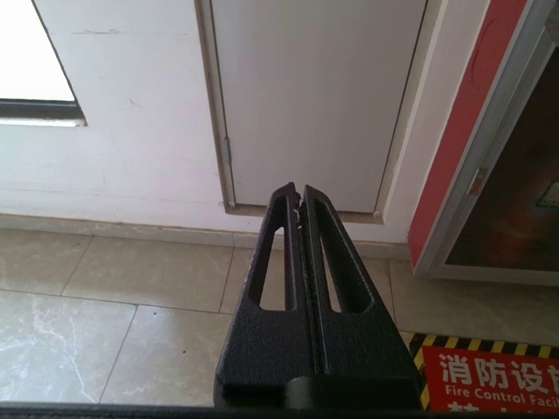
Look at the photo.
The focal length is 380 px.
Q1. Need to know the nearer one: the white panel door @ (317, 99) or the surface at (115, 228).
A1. the white panel door @ (317, 99)

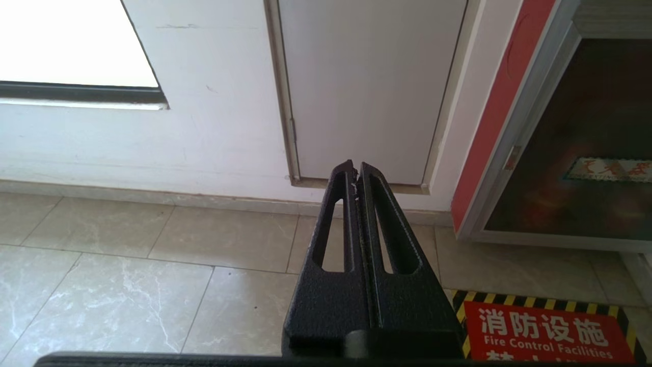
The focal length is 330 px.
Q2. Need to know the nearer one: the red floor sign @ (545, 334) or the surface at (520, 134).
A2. the surface at (520, 134)

